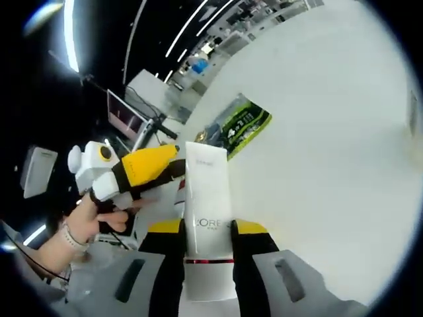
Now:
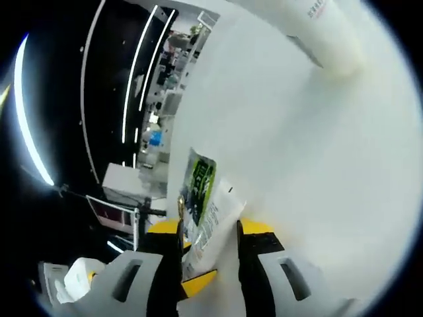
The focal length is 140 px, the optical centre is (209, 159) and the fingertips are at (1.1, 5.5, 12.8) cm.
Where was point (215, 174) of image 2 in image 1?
[264, 127]
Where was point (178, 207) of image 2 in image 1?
[196, 138]
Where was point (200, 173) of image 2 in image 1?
[244, 119]
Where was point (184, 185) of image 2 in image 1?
[214, 123]
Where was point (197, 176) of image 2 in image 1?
[240, 120]
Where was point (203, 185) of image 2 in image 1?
[245, 131]
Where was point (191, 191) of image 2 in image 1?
[223, 132]
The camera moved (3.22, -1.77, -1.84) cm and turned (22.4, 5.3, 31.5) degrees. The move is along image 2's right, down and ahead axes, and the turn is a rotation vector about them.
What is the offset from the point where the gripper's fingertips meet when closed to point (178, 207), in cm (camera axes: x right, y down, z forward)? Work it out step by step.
Match in image 1: (196, 138)
Lens distortion: too large to triangulate
Depth: about 33.9 cm
Right of the camera: about -7.9 cm
Down from the camera: about 12.3 cm
Offset = (right, down, depth) - fingertips = (-7.9, 12.3, 33.9) - (1.1, 5.5, 12.8) = (-9.0, 6.8, 21.1) cm
Between the fingers? no
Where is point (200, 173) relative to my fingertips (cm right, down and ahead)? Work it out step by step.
Match in image 1: (244, 119)
Lens distortion: small
Corrected for the turn = (244, 119) rotated by (-22.4, -5.3, -31.5) degrees = (220, 164)
Parallax in x = 220 - 200 = 20 px
Pixels from centre = 220 - 209 = 11 px
Depth = (focal length * move right - pixels from centre * move ahead) / parallax = (140 * 3.22 - 11 * (-1.84)) / 20 = (450.8 - (-20.24)) / 20 = 471.04 / 20 = 23.6 cm
Right of the camera = (x - centre x) * depth / focal length = (200 - 209) * 23.6 / 140 = -1.5 cm
Down from the camera = (y - centre y) * depth / focal length = (173 - 159) * 23.6 / 140 = 2.4 cm
Offset = (right, down, depth) - fingertips = (-1.5, 2.4, 23.6) - (1.1, 5.5, 12.8) = (-2.6, -3.1, 10.8) cm
Between the fingers? no
